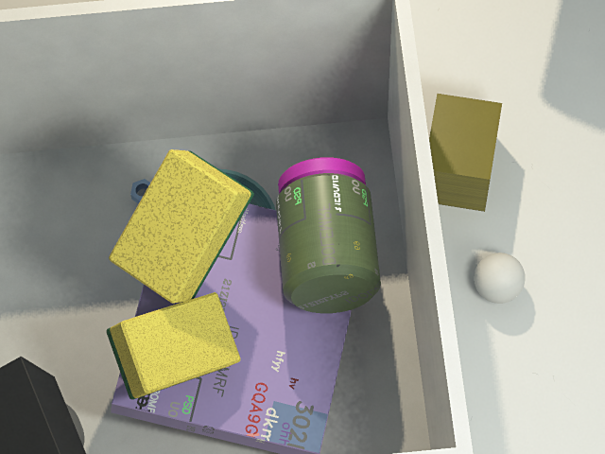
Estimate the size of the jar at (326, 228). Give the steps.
Actual span ≈ 12.4 cm
Opposite edges: (321, 158), (334, 312)
Span in pixels = sqrt((334 - 321)^2 + (312 - 158)^2) = 155 px
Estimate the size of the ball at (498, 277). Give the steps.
Actual span ≈ 4.2 cm
Opposite edges: (481, 295), (517, 260)
Span in pixels = sqrt((517 - 481)^2 + (295 - 260)^2) = 50 px
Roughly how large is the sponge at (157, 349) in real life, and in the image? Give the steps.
Actual span ≈ 9.3 cm
Opposite edges: (118, 363), (228, 326)
Span in pixels = sqrt((228 - 118)^2 + (363 - 326)^2) = 116 px
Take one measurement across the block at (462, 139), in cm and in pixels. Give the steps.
Actual span ≈ 9.4 cm
Opposite edges: (452, 205), (469, 99)
Span in pixels = sqrt((469 - 452)^2 + (205 - 99)^2) = 107 px
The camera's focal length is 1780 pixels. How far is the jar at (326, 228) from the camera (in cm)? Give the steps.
Distance from the camera = focal length * actual span / span in pixels = 1780 * 12.4 / 155 = 142.4 cm
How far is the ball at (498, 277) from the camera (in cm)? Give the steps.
Distance from the camera = focal length * actual span / span in pixels = 1780 * 4.2 / 50 = 149.5 cm
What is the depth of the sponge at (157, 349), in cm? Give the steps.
Distance from the camera = focal length * actual span / span in pixels = 1780 * 9.3 / 116 = 142.7 cm
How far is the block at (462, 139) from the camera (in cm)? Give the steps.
Distance from the camera = focal length * actual span / span in pixels = 1780 * 9.4 / 107 = 156.4 cm
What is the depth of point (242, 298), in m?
1.458
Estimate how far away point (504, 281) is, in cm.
147.7
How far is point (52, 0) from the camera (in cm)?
164.9
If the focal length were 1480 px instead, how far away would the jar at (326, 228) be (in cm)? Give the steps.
Distance from the camera = focal length * actual span / span in pixels = 1480 * 12.4 / 155 = 118.4 cm
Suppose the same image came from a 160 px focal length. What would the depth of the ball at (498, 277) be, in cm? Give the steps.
Distance from the camera = focal length * actual span / span in pixels = 160 * 4.2 / 50 = 13.4 cm
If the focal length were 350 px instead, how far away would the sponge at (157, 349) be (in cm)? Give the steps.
Distance from the camera = focal length * actual span / span in pixels = 350 * 9.3 / 116 = 28.1 cm
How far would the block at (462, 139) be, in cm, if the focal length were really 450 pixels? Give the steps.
Distance from the camera = focal length * actual span / span in pixels = 450 * 9.4 / 107 = 39.5 cm
